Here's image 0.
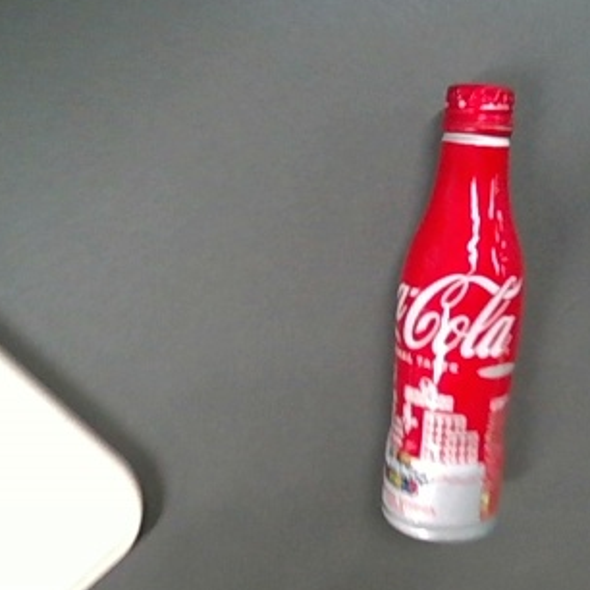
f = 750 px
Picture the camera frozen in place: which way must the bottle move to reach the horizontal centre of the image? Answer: Left
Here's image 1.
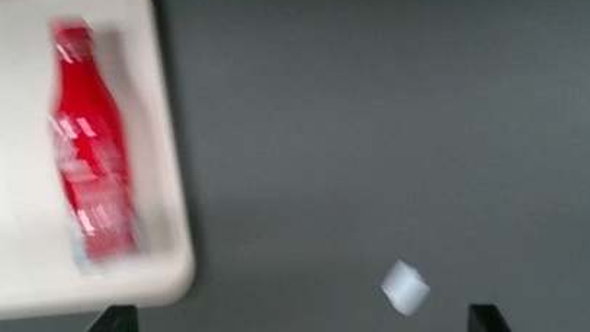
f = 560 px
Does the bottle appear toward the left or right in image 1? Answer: Left
